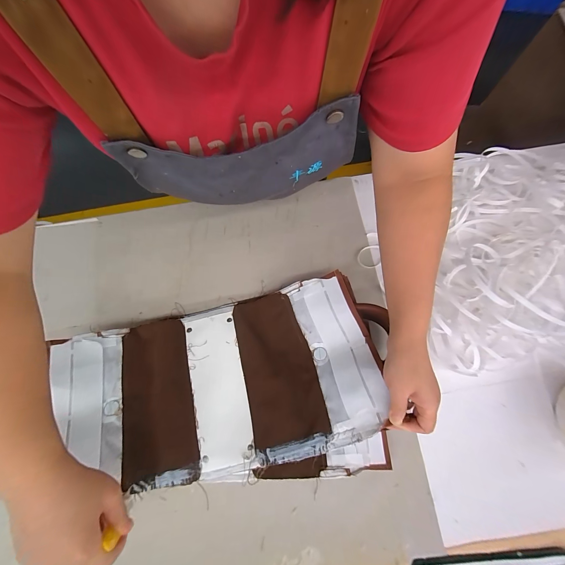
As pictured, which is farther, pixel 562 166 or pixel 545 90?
pixel 545 90

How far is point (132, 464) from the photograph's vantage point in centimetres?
35.5

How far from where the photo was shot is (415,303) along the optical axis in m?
0.275

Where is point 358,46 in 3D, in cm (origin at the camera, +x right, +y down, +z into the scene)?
(5.1, -16.0, 16.3)

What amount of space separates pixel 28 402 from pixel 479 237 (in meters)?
0.720

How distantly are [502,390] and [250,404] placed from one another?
429 mm

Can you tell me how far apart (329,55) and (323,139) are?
0.063m

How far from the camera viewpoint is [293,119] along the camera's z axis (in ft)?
0.678

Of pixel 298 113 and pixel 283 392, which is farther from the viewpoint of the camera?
pixel 283 392

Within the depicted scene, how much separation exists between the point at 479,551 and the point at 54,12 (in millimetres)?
698

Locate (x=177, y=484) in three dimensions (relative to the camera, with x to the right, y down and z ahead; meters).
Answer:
(-0.159, 0.305, 0.364)

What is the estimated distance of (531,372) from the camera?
16.45 inches

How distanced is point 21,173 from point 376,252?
496 mm

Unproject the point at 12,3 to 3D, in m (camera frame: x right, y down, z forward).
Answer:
(-0.134, -0.139, 0.120)

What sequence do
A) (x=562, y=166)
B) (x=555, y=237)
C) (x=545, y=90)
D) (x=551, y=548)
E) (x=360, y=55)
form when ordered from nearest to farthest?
(x=360, y=55) < (x=551, y=548) < (x=555, y=237) < (x=562, y=166) < (x=545, y=90)

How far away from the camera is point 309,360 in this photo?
1.261ft

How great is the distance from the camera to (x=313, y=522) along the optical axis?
0.370 metres

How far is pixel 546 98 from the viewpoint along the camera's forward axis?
711 mm

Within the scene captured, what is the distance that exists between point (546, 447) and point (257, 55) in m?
0.637

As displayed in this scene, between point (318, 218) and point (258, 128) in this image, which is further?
point (318, 218)

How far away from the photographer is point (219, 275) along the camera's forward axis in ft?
1.587

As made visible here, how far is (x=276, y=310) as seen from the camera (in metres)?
0.419

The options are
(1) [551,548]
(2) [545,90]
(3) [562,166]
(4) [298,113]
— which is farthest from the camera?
(2) [545,90]
